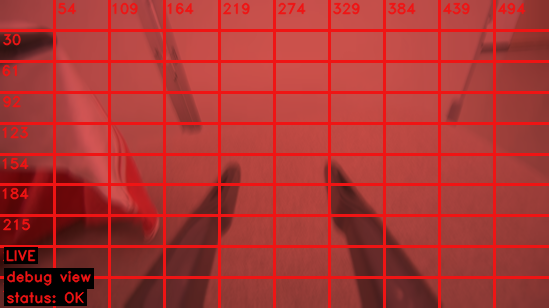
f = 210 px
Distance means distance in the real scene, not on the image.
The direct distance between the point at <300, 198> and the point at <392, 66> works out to 26.0 inches.
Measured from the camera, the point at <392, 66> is 27.0 inches away.
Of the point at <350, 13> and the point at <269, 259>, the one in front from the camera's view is the point at <269, 259>.
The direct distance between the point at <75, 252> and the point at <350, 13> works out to 30.1 inches.
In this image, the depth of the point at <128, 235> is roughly 8.8 inches.
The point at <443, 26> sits 24.7 inches from the camera.
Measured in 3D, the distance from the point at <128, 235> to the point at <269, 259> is 6.1 inches.
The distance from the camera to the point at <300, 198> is 9.6 inches.
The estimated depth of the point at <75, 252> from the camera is 8.3 inches.
